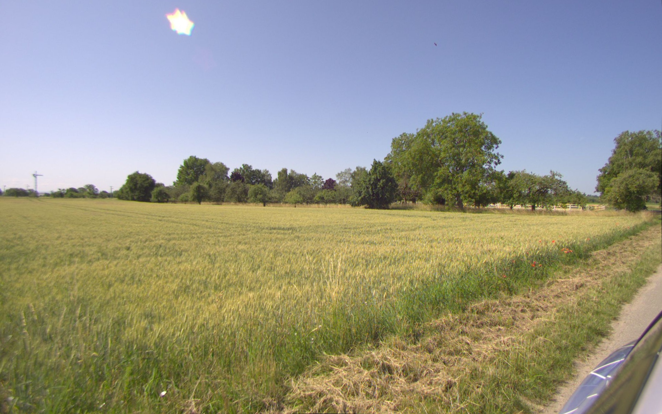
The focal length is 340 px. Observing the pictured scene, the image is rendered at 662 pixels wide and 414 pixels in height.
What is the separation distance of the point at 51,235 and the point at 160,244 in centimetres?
500

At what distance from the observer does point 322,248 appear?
8.55m

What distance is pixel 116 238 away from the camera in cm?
1163

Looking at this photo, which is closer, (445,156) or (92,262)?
(92,262)

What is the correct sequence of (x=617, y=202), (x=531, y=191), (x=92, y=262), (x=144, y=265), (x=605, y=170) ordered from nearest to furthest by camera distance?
(x=144, y=265), (x=92, y=262), (x=617, y=202), (x=531, y=191), (x=605, y=170)

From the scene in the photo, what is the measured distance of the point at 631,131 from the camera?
6055 centimetres

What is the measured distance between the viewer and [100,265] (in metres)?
7.02

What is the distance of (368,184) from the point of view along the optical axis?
52.8 metres

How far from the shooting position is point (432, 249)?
8.26 meters

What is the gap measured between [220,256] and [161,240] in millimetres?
3803

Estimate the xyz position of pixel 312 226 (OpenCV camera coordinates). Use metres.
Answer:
(-0.77, 1.25, 19.34)

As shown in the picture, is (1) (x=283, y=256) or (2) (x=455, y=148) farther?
(2) (x=455, y=148)

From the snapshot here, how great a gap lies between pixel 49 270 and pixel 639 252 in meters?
16.1

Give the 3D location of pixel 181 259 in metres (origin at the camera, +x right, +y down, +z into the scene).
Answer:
(-3.27, 1.23, 7.73)

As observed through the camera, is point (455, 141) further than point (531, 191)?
Yes

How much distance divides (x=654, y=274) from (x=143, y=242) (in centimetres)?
1414

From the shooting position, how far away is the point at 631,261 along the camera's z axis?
352 inches

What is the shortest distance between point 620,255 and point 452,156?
40369 millimetres

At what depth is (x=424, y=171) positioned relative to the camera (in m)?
55.9

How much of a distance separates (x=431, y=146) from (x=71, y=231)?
154ft

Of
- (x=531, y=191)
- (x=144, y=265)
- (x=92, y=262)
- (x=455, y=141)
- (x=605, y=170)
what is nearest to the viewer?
(x=144, y=265)

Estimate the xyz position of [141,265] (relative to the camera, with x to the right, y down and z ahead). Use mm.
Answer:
(-3730, 1207, 6903)

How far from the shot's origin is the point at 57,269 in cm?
673
